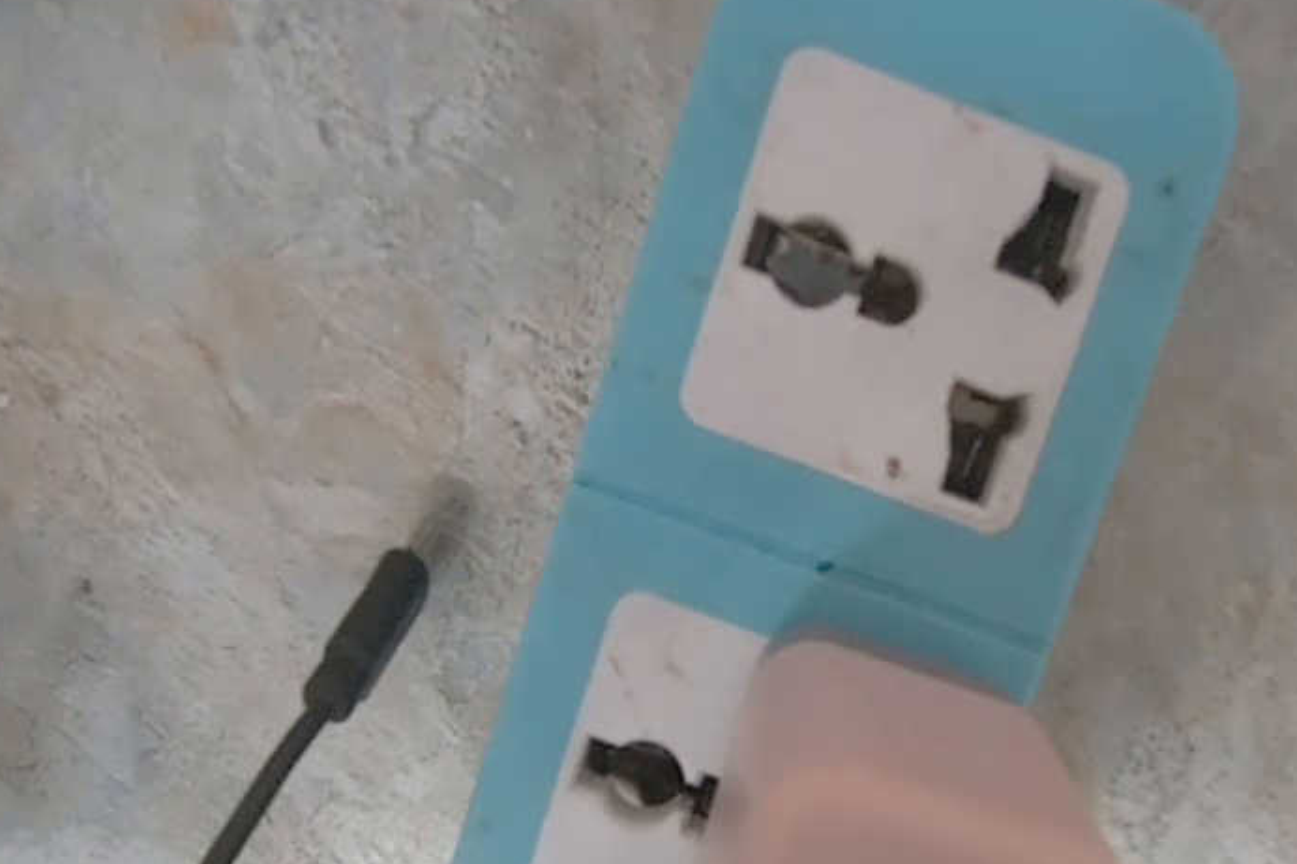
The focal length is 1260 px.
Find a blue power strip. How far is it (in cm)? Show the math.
Pixel: (701, 518)
Opposite edges: (574, 480), (1052, 639)
Span in pixels = √((1052 - 574)² + (639 - 480)²) = 504 px
Real span ≈ 4.8 cm
Distance = focal length · real span / span in pixels = 1260 · 4.8 / 504 = 12.0 cm
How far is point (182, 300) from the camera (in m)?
0.15
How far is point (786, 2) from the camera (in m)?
0.12
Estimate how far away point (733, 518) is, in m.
0.12
